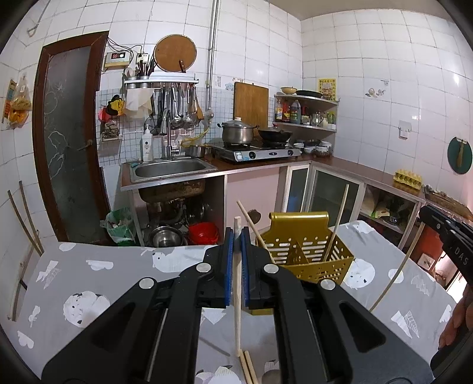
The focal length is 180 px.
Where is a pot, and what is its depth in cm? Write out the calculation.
Position in the image: (237, 132)
Edge pixels: (222, 130), (252, 130)
Apparent span = 252 - 222 = 30 px
Real span ≈ 22.5 cm
Depth = focal length · real span / apparent span = 180 · 22.5 / 30 = 135.0 cm
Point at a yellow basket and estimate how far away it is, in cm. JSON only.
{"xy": [296, 239], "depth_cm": 29.5}
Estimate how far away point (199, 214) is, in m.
1.458
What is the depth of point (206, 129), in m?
1.501
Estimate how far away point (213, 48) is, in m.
1.275
